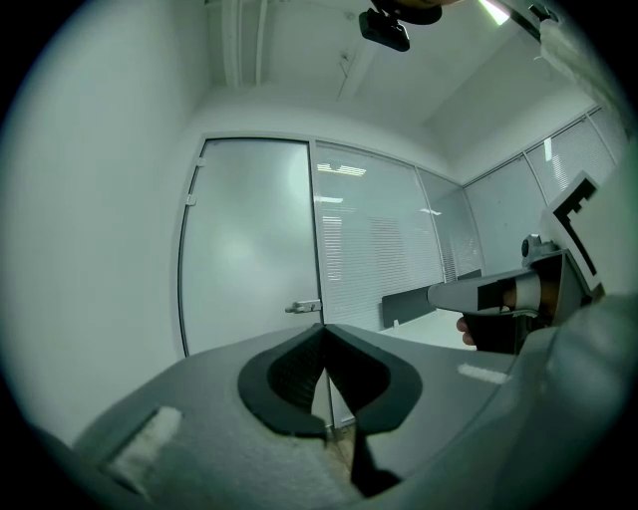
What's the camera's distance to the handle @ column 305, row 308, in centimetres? 85.3 cm
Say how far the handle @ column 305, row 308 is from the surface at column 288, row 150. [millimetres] 1151 mm
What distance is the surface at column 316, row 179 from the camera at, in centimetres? 103.5 cm
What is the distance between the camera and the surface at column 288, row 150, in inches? 40.7 in
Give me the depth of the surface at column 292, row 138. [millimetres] 1044 mm
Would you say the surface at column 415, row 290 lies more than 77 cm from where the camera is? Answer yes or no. yes
